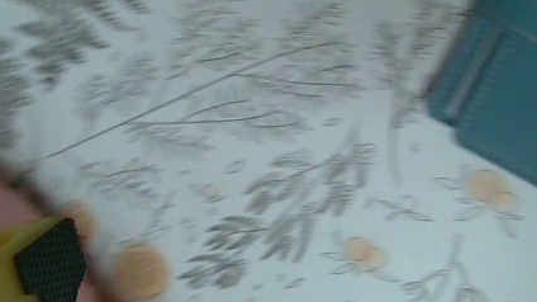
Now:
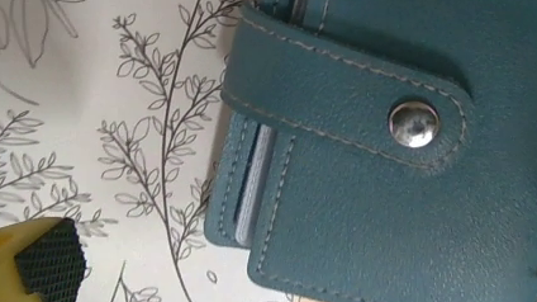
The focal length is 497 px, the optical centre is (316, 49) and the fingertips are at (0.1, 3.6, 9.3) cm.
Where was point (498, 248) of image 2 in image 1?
out of view
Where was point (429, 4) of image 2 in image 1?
out of view
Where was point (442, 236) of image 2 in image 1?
out of view
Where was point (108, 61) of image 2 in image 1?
out of view
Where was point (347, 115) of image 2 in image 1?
out of view
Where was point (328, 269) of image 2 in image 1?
[511, 142]
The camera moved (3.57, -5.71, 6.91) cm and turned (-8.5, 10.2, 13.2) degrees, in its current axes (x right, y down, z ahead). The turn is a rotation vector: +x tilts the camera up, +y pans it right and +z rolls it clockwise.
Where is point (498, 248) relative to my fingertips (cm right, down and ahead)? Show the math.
Match in image 1: out of view, so can't triangulate
Estimated depth ≈ 10.8 cm
Right of the camera = (x − centre x) × depth / focal length = (498 − 316) × 10.8 / 497 = 4.0 cm
Down from the camera = (y − centre y) × depth / focal length = (248 − 49) × 10.8 / 497 = 4.3 cm
Offset = (right, down, depth) − fingertips = (4.0, 4.3, 10.8) − (0.1, 3.6, 9.3) = (3.9, 0.7, 1.5) cm
Is that point where the fingertips would close? maybe
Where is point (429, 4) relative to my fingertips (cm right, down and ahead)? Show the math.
Match in image 1: out of view, so can't triangulate
Estimated depth ≈ 9.4 cm
Right of the camera = (x − centre x) × depth / focal length = (429 − 316) × 9.4 / 497 = 2.1 cm
Down from the camera = (y − centre y) × depth / focal length = (4 − 49) × 9.4 / 497 = -0.9 cm
Offset = (right, down, depth) − fingertips = (2.1, -0.9, 9.4) − (0.1, 3.6, 9.3) = (2.0, -4.5, 0.1) cm
Is that point where the fingertips would close? no
